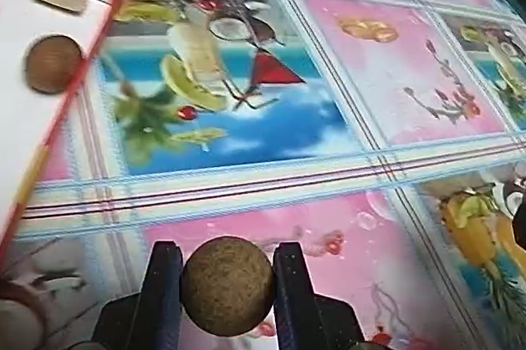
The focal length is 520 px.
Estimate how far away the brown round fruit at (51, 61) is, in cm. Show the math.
Real span ≈ 2.5 cm
Endpoints: (36, 92), (65, 36)
Apparent span = √((65 − 36)² + (92 − 36)²) = 63 px
Depth = focal length × real span / apparent span = 520 × 2.5 / 63 = 20.6 cm
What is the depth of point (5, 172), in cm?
16.8
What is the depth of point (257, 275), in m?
0.107
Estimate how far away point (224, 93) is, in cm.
23.8
